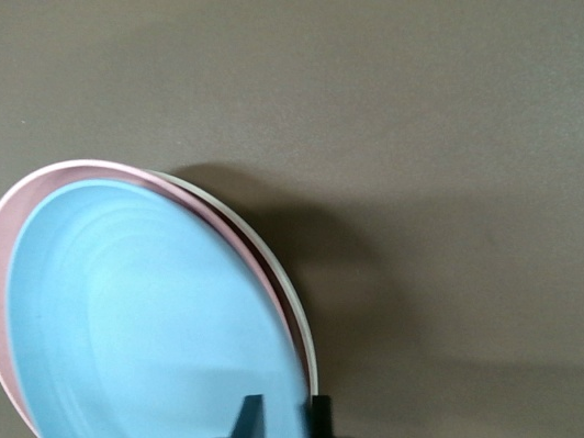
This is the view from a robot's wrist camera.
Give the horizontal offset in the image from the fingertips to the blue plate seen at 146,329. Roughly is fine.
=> It comes to 7 cm to the left.
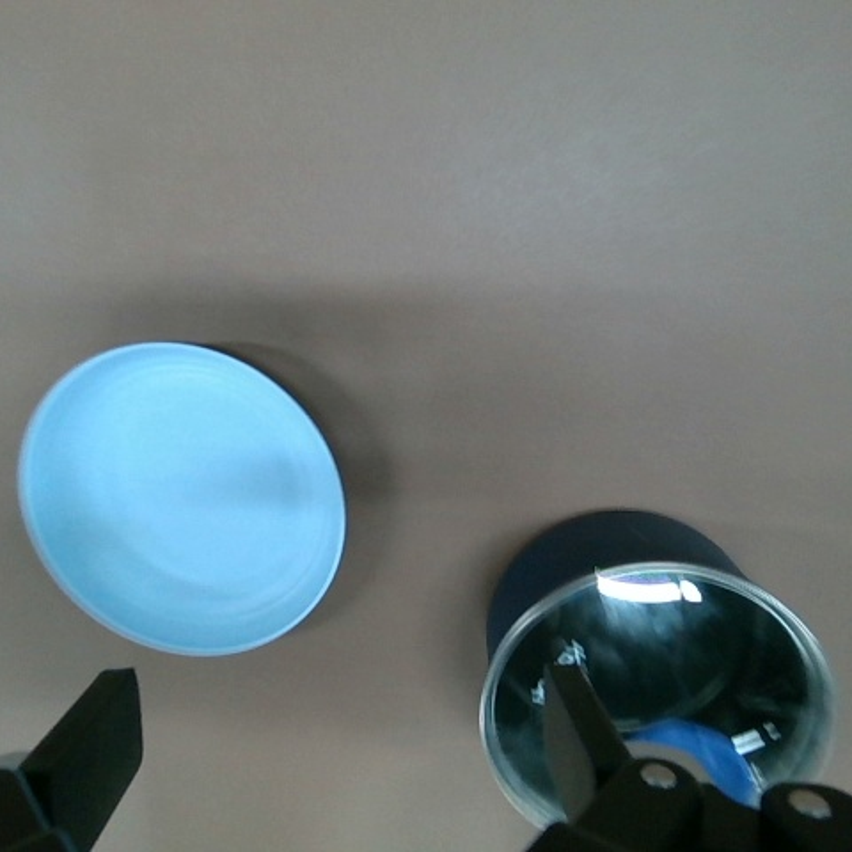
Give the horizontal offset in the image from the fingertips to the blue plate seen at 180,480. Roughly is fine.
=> It comes to 11 cm to the left.
